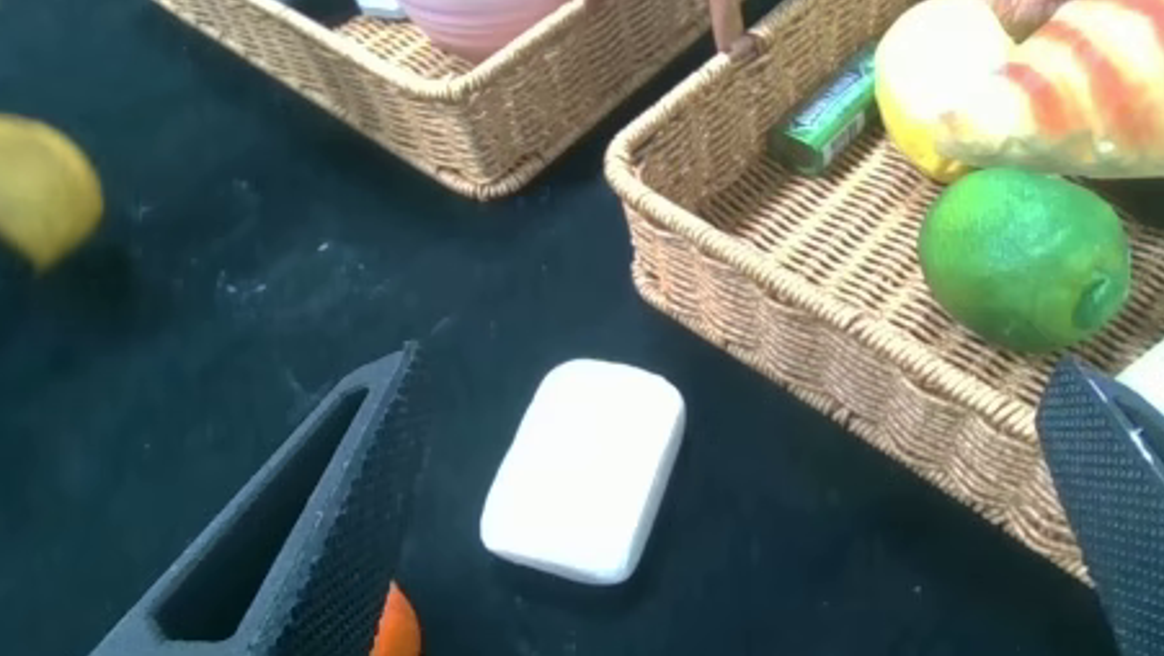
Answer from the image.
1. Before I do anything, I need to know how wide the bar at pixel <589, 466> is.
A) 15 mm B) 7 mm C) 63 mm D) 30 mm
C
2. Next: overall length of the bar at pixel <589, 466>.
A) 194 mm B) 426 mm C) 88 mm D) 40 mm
C
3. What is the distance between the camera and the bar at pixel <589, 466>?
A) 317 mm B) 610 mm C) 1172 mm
A
